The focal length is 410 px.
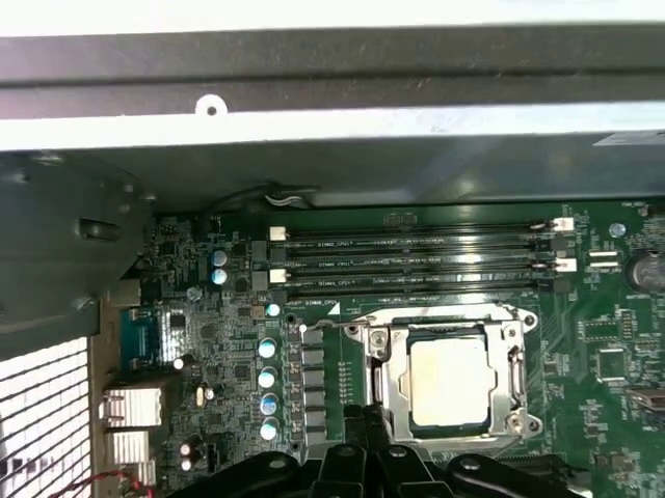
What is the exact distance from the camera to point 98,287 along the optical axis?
5.82 inches

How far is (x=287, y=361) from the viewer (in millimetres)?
213

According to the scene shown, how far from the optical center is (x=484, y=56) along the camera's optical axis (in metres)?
0.067

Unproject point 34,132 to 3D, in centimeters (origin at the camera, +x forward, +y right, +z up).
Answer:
(6.6, -4.8, 2.0)

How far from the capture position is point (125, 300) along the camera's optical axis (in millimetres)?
187

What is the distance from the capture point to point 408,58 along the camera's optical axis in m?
0.067

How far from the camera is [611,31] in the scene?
6.8cm

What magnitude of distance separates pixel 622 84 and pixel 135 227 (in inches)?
6.16

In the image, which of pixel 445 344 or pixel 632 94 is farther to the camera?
pixel 445 344

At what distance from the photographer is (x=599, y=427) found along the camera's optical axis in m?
0.218

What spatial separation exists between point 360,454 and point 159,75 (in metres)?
0.097

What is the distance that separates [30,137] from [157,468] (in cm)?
18.4

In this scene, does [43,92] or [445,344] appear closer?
[43,92]

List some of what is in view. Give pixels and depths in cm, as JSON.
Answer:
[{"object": "metal case wall", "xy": [313, 136], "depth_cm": 6.8}, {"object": "thin metal lever", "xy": [416, 309], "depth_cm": 21.5}, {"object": "cpu cover", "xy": [379, 352], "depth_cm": 21.1}]

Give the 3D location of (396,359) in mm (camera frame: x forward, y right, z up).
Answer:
(208, 33, -53)

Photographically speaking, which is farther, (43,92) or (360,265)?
(360,265)

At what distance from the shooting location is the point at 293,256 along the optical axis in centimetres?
21.2

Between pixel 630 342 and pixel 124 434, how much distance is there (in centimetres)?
25.9
